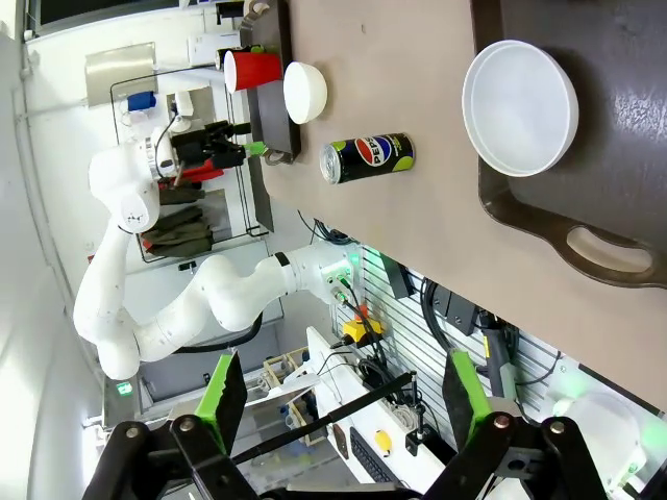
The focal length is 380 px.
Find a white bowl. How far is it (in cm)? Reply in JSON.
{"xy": [519, 103], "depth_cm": 30.6}
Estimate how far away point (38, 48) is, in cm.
222.1
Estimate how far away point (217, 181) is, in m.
3.84
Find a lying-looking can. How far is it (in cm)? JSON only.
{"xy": [367, 156], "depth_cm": 44.7}
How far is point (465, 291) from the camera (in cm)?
46.5
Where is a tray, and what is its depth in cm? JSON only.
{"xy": [606, 188], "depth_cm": 25.8}
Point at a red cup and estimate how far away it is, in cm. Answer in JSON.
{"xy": [248, 70], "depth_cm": 71.7}
